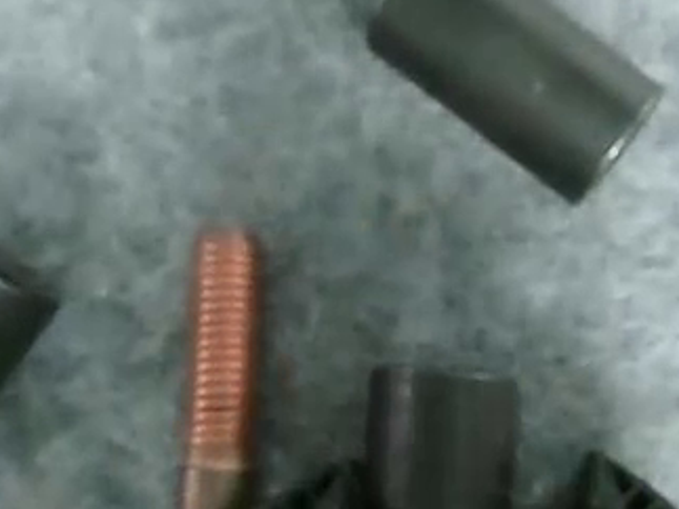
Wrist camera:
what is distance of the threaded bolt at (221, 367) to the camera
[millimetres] 119 millimetres
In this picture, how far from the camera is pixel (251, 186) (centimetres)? 12.8 centimetres
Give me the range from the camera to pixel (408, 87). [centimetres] 12.7 centimetres
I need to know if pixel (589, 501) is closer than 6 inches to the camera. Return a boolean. true
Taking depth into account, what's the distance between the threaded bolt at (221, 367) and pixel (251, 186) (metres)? 0.025 metres
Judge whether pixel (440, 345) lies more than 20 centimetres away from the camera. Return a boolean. false
